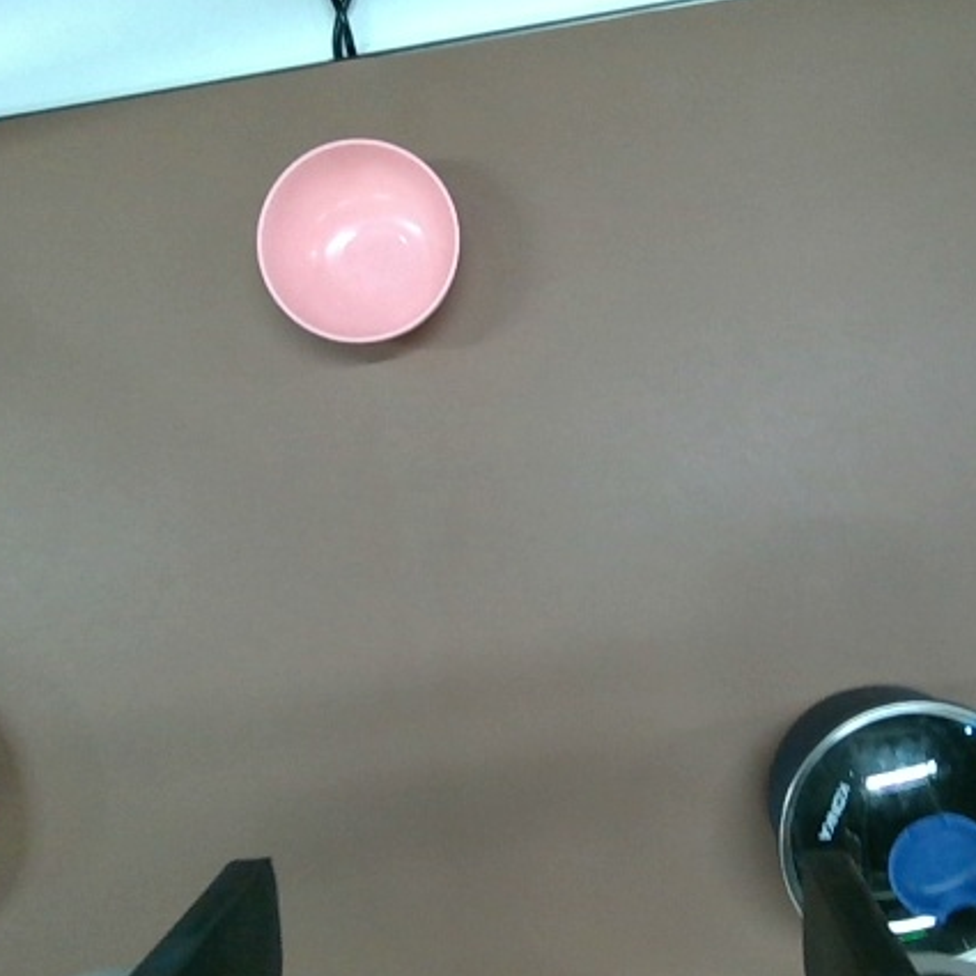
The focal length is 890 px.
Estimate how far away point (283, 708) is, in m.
0.65
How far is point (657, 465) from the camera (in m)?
0.64
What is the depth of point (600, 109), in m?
0.64
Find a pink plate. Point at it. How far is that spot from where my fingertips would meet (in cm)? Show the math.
Where the fingertips would meet: pixel (542, 871), depth ≈ 16.4 cm
Pink plate: pixel (357, 223), depth ≈ 63.8 cm
Ahead = object depth − fingertip depth = 63.8 − 16.4 = 47.4 cm
Right of the fingertips ≈ -16.5 cm
Down from the fingertips ≈ -29.3 cm
Total distance = √(ahead² + right² + down²) = √(47.4² + (-16.5)² + (-29.3)²) = 58.1 cm
